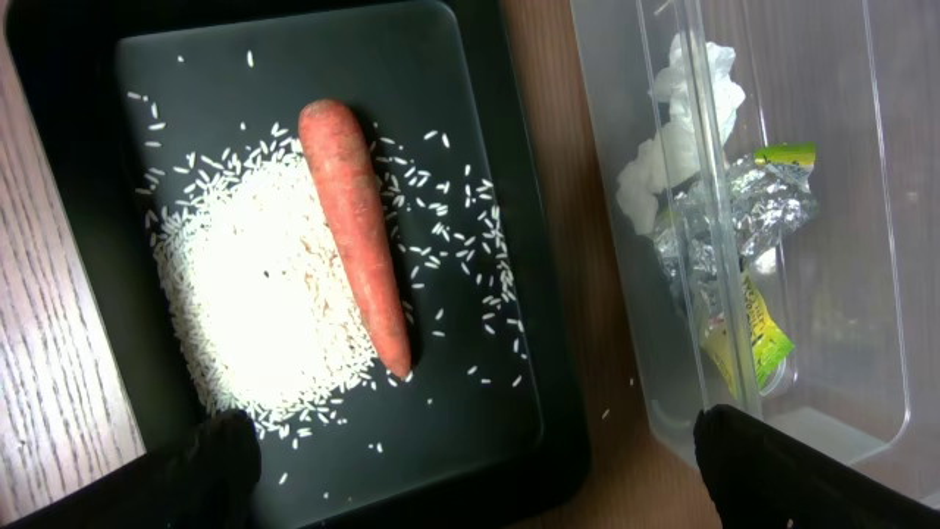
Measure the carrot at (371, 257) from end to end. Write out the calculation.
Real span ≈ 13.7 cm
Edge pixels: (319, 100), (409, 372)
Span in pixels = √((409 − 319)² + (372 − 100)²) = 287 px
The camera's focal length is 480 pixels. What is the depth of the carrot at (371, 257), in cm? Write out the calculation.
Distance from the camera = focal length × real span ÷ span in pixels = 480 × 13.7 ÷ 287 = 22.9 cm
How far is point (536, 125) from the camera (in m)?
0.262
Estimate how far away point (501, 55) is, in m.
0.225
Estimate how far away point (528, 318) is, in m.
0.262
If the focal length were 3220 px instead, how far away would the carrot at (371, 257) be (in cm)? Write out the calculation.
Distance from the camera = focal length × real span ÷ span in pixels = 3220 × 13.7 ÷ 287 = 153.7 cm
